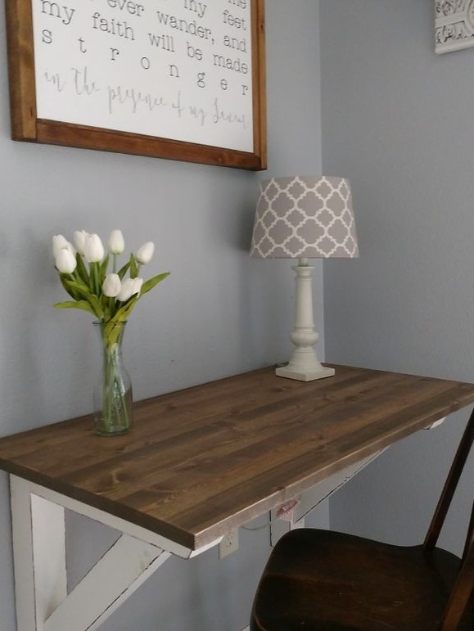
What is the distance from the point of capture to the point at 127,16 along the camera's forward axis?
1.28 metres

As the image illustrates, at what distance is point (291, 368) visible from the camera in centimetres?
153

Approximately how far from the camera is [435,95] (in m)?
1.66

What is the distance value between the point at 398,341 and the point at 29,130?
45.1 inches

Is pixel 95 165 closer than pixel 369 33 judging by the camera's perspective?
Yes

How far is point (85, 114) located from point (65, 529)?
2.69 feet

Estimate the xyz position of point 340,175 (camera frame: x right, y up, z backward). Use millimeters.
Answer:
(314, 426, -1880)

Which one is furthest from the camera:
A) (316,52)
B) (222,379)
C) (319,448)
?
(316,52)

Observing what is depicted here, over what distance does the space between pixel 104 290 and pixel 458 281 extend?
102cm

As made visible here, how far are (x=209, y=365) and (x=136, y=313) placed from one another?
0.89 ft

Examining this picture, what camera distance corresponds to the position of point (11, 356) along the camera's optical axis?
3.76 ft

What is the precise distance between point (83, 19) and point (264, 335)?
0.90 metres

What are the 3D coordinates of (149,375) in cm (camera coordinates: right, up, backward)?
(-20, -13, -139)

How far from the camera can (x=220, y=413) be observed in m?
1.22

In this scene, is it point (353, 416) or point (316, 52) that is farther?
point (316, 52)

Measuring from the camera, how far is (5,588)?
1142 mm

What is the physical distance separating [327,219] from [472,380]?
2.05ft

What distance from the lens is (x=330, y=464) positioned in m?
0.93

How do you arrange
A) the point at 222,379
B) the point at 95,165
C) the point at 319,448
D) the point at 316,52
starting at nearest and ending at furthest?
the point at 319,448
the point at 95,165
the point at 222,379
the point at 316,52

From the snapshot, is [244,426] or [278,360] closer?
[244,426]

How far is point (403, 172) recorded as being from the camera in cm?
174

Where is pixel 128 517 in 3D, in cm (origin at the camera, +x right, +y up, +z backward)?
(-14, -26, -80)

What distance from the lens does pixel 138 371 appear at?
1.37 meters
